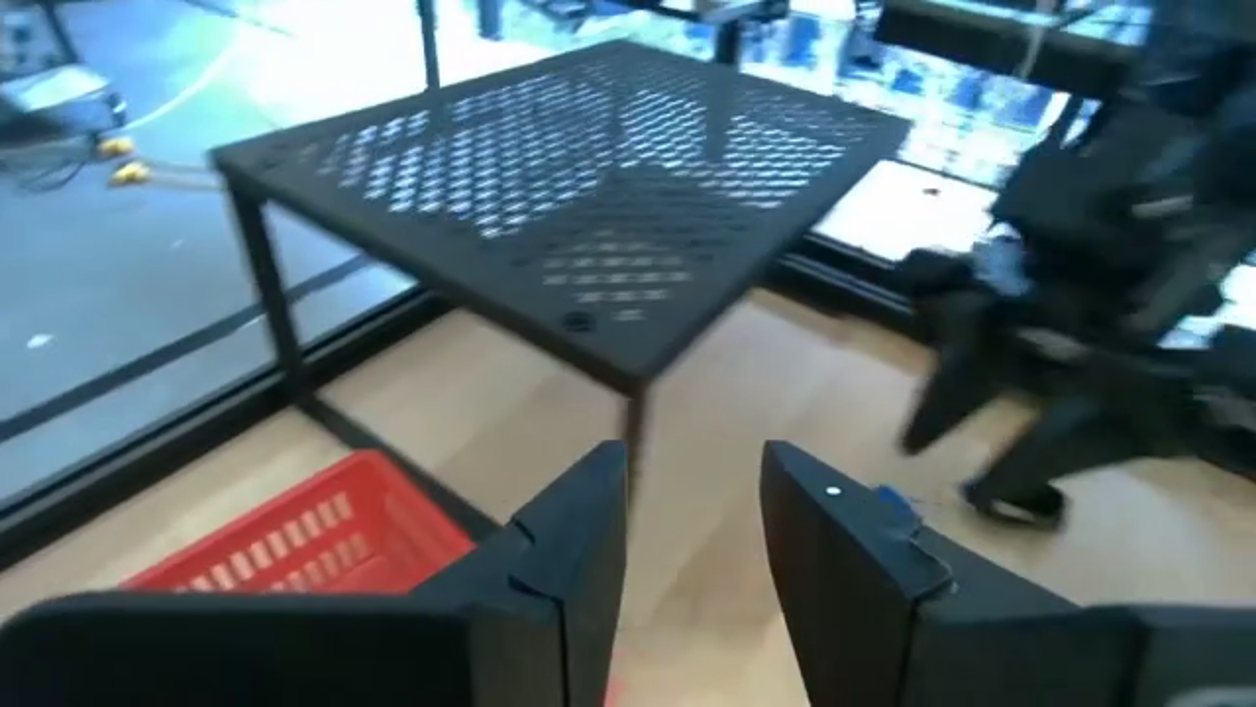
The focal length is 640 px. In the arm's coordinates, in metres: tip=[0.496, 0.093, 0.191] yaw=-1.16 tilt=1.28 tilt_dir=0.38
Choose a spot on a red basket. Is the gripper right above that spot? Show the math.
Red basket: pixel (350, 537)
Where the gripper would land: below the image
Gap right in the image: about -0.119 m
Gap up in the image: about 0.103 m
Image right, in the arm's axes = (cos(yaw), sin(yaw)) = (cos(-1.16), sin(-1.16)) = (0.399, -0.917)
Image up, in the arm's axes = (-sin(yaw), cos(yaw)) = (0.917, 0.399)
Move = gap right * image right + gap up * image up = -0.119 * (0.399, -0.917) + 0.103 * (0.917, 0.399) = (0.047, 0.150) m
New position = tip + move = (0.496, 0.093) + (0.047, 0.150) = (0.543, 0.243) m
Distance to move = sqrt(0.047^2 + 0.150^2) = 0.157 m
Lined up (within 0.02 m)? 0.157 >= 0.02, so no
